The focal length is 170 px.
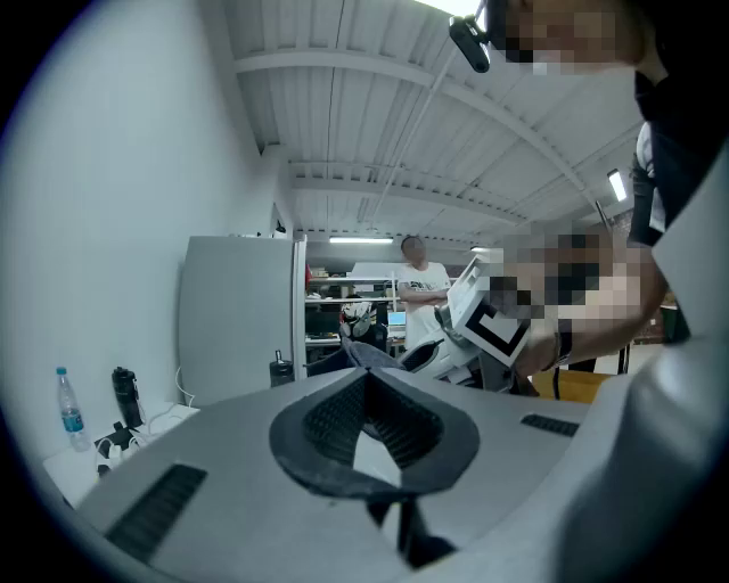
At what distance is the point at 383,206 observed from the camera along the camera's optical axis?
2.809 meters

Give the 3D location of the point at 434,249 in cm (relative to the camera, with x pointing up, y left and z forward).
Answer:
(93.6, -181.6, 429.7)

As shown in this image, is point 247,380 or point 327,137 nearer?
point 247,380

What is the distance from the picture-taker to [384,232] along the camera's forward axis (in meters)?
3.770

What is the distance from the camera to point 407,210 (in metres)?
2.908

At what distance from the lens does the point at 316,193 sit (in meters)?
2.150

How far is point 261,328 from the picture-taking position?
2.057ft

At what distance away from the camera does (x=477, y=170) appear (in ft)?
5.960

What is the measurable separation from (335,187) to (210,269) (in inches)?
76.79

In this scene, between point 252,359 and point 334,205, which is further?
point 334,205

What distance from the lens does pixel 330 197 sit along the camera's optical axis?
2494 millimetres

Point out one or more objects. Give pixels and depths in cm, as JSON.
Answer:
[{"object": "black flask", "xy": [279, 368], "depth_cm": 44.0}]

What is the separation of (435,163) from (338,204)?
1.600m

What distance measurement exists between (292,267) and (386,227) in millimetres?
3134

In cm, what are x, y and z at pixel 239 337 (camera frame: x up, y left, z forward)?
(-21.1, 50.5, 58.7)

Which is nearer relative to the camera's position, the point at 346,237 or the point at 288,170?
the point at 288,170

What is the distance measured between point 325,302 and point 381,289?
134.9cm

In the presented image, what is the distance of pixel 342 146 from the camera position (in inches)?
62.80
